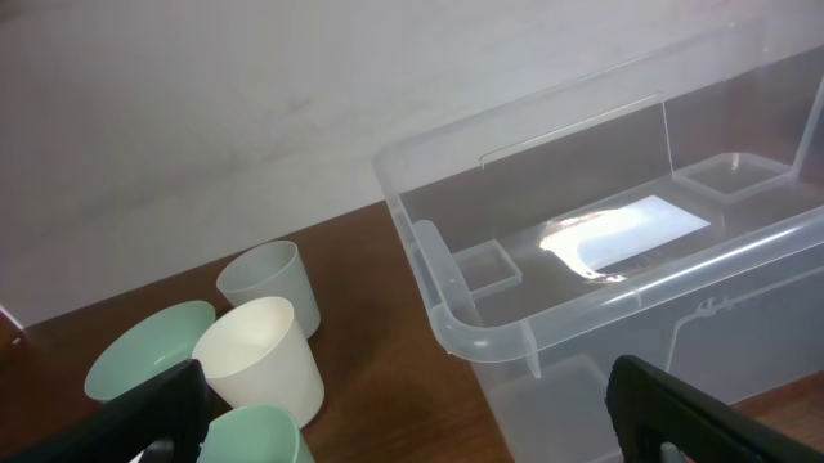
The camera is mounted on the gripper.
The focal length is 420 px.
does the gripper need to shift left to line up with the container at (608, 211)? Nope
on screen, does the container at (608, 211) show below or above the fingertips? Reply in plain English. In the shot, the container at (608, 211) is above the fingertips.
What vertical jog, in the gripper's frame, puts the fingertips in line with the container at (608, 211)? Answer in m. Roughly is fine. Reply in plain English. Go 0.10 metres down.
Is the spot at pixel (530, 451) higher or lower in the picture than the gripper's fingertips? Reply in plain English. The spot at pixel (530, 451) is lower in the picture.
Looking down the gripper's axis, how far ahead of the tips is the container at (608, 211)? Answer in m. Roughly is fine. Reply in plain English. The container at (608, 211): 0.32 metres.
